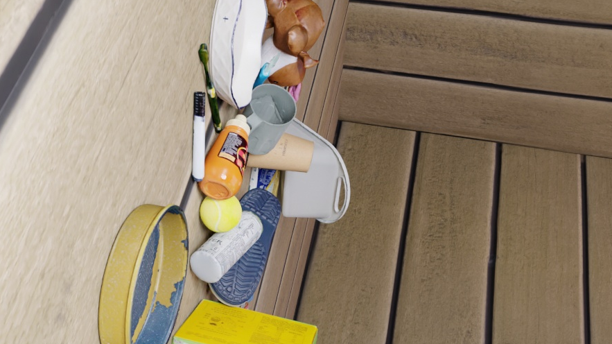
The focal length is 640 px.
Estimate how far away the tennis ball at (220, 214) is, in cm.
100.0
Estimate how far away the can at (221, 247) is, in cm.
103.4
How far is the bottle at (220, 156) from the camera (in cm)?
97.6
